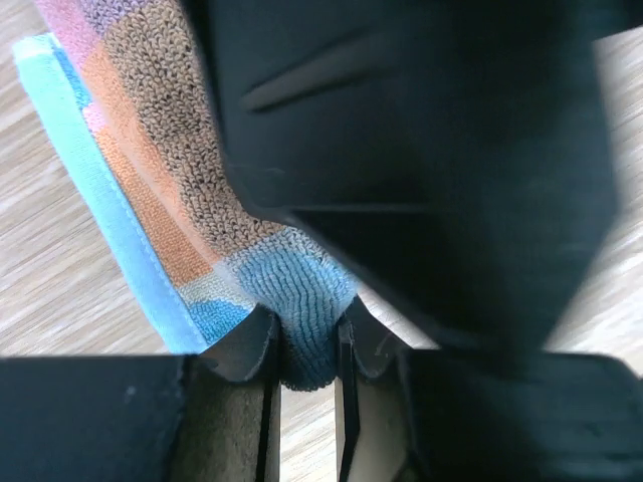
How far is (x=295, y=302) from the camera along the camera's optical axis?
120 millimetres

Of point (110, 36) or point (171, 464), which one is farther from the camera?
point (110, 36)

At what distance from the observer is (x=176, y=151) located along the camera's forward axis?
0.132 m

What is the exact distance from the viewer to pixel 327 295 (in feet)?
0.401

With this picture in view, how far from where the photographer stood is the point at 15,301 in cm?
15.1

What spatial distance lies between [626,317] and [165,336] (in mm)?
208

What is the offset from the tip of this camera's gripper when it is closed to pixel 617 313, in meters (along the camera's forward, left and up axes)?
(0.034, -0.142, -0.015)

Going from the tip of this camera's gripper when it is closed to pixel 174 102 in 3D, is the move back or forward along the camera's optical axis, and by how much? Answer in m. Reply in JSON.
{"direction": "back", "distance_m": 0.021}

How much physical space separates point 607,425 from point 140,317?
0.525 feet

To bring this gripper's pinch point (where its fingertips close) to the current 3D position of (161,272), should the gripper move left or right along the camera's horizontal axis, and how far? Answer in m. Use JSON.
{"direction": "left", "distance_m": 0.058}

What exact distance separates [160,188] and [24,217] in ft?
0.182

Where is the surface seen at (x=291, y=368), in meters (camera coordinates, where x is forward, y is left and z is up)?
(0.122, 0.009, -0.039)

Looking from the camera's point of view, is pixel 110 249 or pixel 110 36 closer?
pixel 110 36

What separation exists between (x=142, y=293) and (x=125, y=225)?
0.089 feet

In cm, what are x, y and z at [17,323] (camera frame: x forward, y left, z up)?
(15.3, 11.9, -3.2)

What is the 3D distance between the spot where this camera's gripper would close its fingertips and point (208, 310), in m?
0.041

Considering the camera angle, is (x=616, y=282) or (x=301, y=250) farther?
(x=616, y=282)

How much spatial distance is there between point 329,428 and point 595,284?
139 millimetres

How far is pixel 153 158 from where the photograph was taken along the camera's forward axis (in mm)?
134

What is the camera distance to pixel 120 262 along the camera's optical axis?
150 millimetres

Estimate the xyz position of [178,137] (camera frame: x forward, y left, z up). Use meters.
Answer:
(0.131, 0.048, 0.035)

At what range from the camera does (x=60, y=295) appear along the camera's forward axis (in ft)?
0.500

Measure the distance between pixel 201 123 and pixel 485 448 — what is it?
0.407ft

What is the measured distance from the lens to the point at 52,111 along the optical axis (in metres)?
0.137

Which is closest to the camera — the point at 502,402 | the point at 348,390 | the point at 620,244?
the point at 502,402

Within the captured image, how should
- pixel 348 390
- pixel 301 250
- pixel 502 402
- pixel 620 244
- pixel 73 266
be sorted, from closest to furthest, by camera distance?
pixel 502 402 → pixel 348 390 → pixel 301 250 → pixel 73 266 → pixel 620 244

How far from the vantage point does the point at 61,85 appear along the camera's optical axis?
0.443ft
